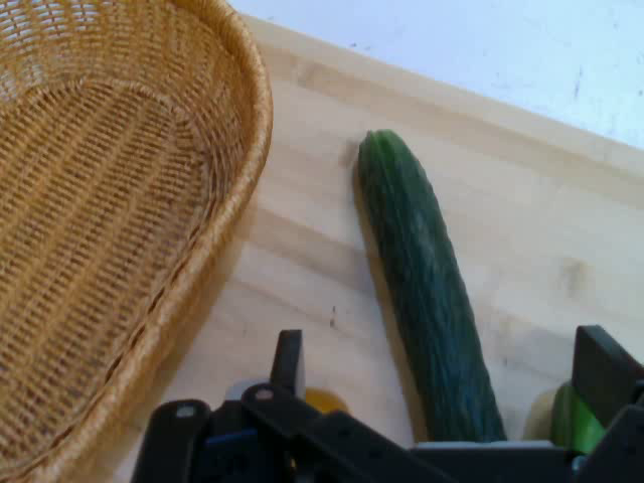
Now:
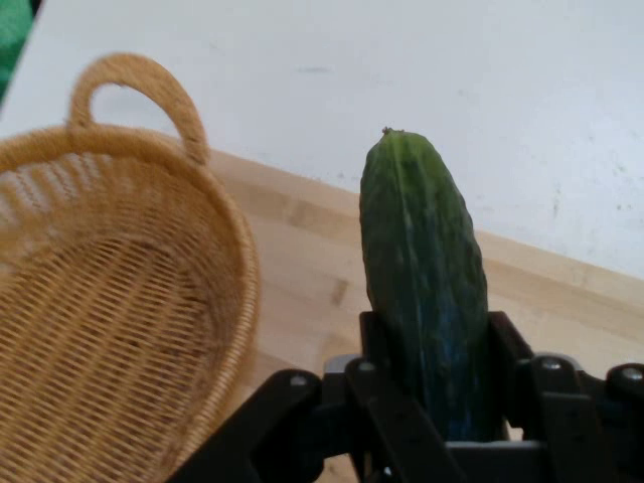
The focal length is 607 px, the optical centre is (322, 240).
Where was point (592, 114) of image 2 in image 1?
out of view
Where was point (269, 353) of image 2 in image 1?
[268, 209]
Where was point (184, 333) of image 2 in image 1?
[179, 182]
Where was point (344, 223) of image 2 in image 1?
[356, 89]
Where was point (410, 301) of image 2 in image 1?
moved
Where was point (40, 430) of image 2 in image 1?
[14, 270]
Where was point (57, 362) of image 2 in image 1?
[36, 203]
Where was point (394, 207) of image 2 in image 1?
moved
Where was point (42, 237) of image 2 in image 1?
[24, 77]
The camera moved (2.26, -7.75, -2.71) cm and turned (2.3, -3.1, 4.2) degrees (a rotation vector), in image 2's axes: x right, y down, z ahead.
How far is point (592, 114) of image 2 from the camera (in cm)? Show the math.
Match in image 1: out of view, so can't triangulate
Depth: about 47.9 cm
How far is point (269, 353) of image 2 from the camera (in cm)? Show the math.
Match in image 1: (268, 209)
Lens distortion: small
Corrected for the turn = (268, 209) rotated by (-2.3, 3.1, -4.2) degrees = (300, 236)
Disparity in y = 236 - 353 = -117 px
Pixels from centre = 236 - 240 = -4 px
Depth = (focal length * move down - pixels from centre * move ahead) / disparity = (607 * (-7.75) - (-4) * (-2.71)) / (-117) = (-4704.25 - 10.84) / (-117) = -4715.09 / (-117) = 40.3 cm
